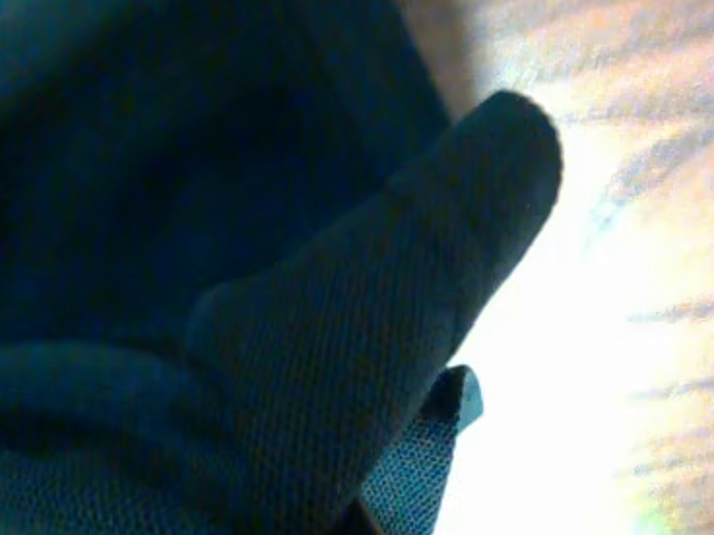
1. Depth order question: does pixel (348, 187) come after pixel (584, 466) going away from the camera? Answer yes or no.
No
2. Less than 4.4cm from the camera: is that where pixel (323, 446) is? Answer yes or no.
No
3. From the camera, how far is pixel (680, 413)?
18.0cm
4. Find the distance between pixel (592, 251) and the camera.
15.4cm
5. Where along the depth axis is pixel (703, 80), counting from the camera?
13.5cm
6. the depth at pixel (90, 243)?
14.0cm
